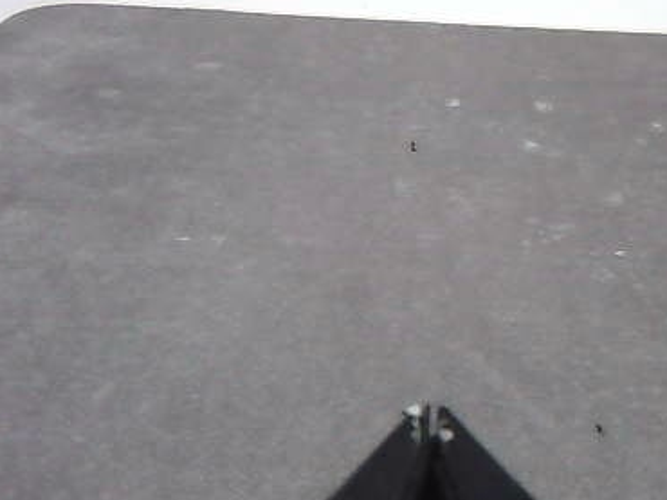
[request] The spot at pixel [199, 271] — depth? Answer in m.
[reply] 0.392 m
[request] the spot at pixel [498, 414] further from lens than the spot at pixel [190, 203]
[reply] nope
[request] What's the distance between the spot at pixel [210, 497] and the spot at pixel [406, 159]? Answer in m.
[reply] 0.273 m
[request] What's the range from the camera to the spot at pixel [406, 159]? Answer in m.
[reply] 0.496 m
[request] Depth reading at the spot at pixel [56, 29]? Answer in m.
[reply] 0.704 m
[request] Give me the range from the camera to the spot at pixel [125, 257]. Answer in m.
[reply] 0.404 m
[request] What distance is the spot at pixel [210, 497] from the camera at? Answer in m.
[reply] 0.276 m
